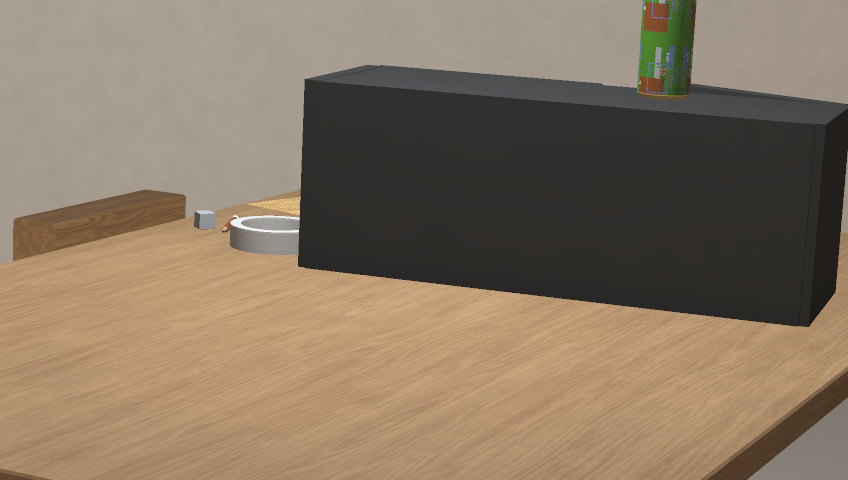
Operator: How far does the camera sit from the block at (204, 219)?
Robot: 2.27 m
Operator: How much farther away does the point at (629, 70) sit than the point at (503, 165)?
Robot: 3.23 m
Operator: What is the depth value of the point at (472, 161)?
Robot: 2.01 m
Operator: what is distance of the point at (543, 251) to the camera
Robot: 2.00 m
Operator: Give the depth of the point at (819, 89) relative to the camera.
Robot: 5.32 m
